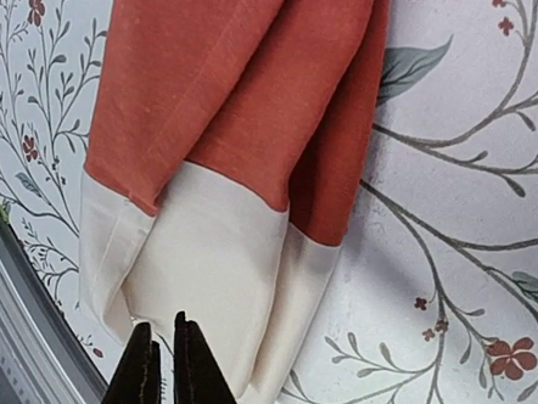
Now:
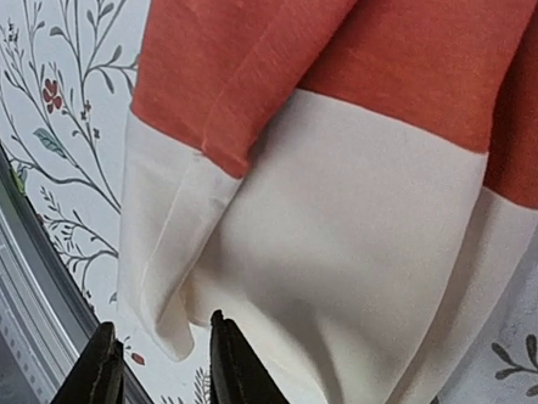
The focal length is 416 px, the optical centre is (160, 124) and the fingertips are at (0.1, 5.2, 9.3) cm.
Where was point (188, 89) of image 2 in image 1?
[118, 160]
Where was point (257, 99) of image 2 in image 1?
[157, 171]
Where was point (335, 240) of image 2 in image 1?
[213, 259]
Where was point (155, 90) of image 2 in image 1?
[99, 158]
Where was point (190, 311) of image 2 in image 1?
[131, 308]
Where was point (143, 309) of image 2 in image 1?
[94, 308]
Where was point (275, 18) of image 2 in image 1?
[168, 121]
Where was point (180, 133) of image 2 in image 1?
[116, 186]
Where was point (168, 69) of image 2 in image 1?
[106, 146]
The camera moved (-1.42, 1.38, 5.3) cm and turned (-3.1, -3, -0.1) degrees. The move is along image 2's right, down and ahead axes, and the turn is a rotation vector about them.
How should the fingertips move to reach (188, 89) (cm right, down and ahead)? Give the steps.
Match in image 1: (118, 160)
Lens distortion: small
Corrected for the turn = (118, 160) rotated by (3.1, 3, 0.1) degrees = (140, 137)
Parallax in x = 140 - 188 = -48 px
Pixels from centre = 140 - 160 = -20 px
Depth = (focal length * move right - pixels from centre * move ahead) / parallax = (416 * (-1.42) - (-20) * 5.3) / (-48) = (-590.72 - (-106)) / (-48) = -484.72 / (-48) = 10.1 cm
Right of the camera = (x - centre x) * depth / focal length = (188 - 160) * 10.1 / 416 = 0.7 cm
Down from the camera = (y - centre y) * depth / focal length = (89 - 124) * 10.1 / 416 = -0.8 cm
Offset = (right, down, depth) - fingertips = (0.7, -0.8, 10.1) - (0.1, 5.2, 9.3) = (0.6, -6.0, 0.8) cm
Would closing now pinch that exact spot? no
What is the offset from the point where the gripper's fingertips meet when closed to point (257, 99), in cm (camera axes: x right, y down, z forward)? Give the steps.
Match in image 1: (157, 171)
Lens distortion: small
Corrected for the turn = (157, 171) rotated by (3.1, 3, 0.1) degrees = (179, 148)
Parallax in x = 179 - 257 = -78 px
Pixels from centre = 179 - 160 = 19 px
Depth = (focal length * move right - pixels from centre * move ahead) / parallax = (416 * (-1.42) - 19 * 5.3) / (-78) = (-590.72 - 100.7) / (-78) = -691.42 / (-78) = 8.9 cm
Right of the camera = (x - centre x) * depth / focal length = (257 - 160) * 8.9 / 416 = 2.1 cm
Down from the camera = (y - centre y) * depth / focal length = (99 - 124) * 8.9 / 416 = -0.5 cm
Offset = (right, down, depth) - fingertips = (2.1, -0.5, 8.9) - (0.1, 5.2, 9.3) = (2.0, -5.7, -0.4) cm
Would closing now pinch that exact spot? no
